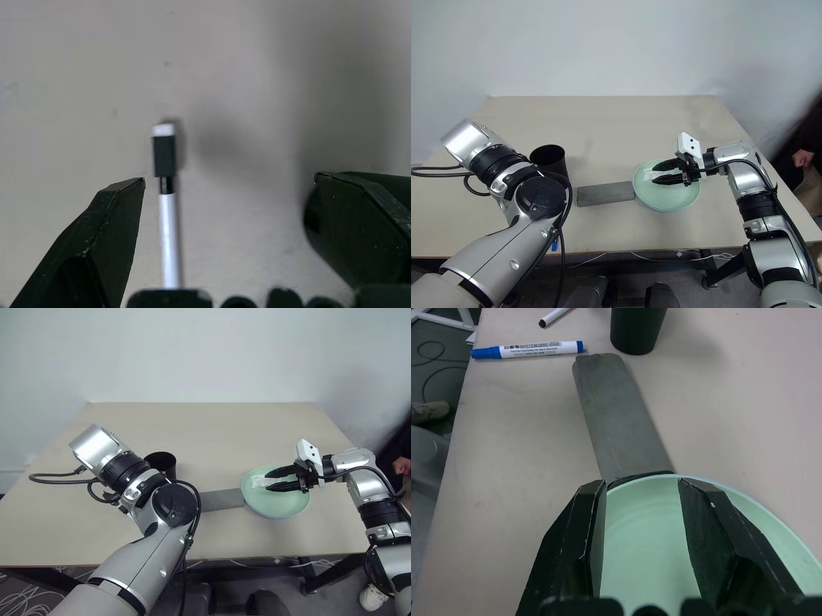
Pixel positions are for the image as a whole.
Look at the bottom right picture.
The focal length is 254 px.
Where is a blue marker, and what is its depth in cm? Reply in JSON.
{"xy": [527, 351], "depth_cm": 25.8}
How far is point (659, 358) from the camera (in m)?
0.282
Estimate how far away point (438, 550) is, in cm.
16.0
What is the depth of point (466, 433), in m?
0.208
